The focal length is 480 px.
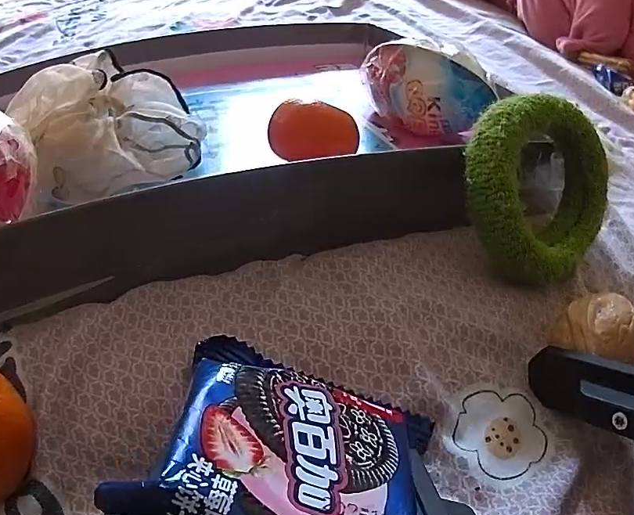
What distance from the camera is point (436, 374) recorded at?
13.6cm

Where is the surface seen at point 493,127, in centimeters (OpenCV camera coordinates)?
(6.1, -4.7, 15.8)

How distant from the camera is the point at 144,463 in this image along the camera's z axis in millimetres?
106

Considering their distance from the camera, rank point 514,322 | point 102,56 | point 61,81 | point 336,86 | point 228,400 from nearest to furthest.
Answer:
point 228,400 → point 514,322 → point 61,81 → point 102,56 → point 336,86

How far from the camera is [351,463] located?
0.09m

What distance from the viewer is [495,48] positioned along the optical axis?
18.64 inches

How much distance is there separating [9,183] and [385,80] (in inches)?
6.85

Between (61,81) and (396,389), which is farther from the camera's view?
(61,81)

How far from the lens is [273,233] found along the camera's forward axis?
0.16 metres

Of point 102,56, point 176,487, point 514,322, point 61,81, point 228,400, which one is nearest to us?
point 176,487

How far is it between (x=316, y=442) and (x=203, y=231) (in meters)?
0.08

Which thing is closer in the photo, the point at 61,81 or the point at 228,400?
the point at 228,400

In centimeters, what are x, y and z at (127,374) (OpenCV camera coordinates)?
(-5.2, 3.1, 12.2)

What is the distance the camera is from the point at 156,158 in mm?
185

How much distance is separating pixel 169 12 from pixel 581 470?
539 millimetres

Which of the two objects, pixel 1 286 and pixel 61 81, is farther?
pixel 61 81

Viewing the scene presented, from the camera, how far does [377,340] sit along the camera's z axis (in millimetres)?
141

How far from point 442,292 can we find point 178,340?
86 mm

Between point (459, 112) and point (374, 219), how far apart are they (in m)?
0.09

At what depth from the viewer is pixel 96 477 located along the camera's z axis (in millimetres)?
101

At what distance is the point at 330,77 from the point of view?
316 millimetres

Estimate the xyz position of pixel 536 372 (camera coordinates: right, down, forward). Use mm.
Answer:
(68, 33, 135)

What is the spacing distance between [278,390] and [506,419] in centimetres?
7.4
